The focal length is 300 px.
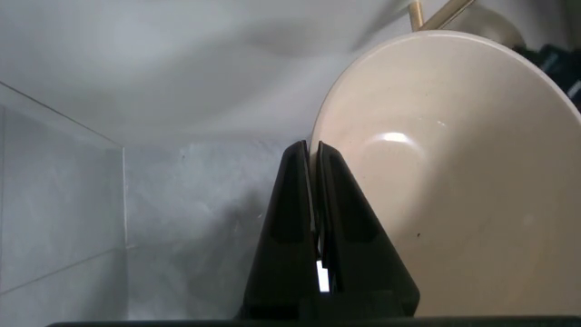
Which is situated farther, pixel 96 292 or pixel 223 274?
pixel 223 274

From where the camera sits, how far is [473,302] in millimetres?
143

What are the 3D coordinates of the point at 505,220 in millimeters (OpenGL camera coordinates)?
(114, -28, -153)

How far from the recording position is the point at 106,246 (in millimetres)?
584

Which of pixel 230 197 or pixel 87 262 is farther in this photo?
pixel 230 197

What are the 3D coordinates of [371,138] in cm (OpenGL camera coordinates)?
(4.7, 1.6, -16.7)

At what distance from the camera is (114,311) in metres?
0.60

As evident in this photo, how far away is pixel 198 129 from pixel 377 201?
1.266ft

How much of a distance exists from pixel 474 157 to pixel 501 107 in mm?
30

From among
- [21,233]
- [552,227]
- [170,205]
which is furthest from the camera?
[170,205]

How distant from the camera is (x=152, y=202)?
2.259ft

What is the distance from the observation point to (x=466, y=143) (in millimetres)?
165

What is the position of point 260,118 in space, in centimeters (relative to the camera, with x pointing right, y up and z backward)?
(-4.2, 7.6, -46.6)

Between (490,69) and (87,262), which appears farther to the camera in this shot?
(87,262)

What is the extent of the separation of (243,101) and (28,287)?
0.35 meters

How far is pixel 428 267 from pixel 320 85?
252mm

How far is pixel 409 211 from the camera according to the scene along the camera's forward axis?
6.77 inches

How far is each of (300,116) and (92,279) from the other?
1.518 feet

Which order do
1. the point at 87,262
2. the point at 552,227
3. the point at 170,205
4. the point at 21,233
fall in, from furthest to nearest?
the point at 170,205 → the point at 87,262 → the point at 21,233 → the point at 552,227

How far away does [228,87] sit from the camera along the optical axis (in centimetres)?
32.7

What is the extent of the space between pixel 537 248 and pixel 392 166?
78 millimetres

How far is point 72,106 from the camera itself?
33.5 centimetres

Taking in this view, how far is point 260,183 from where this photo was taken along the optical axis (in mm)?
747
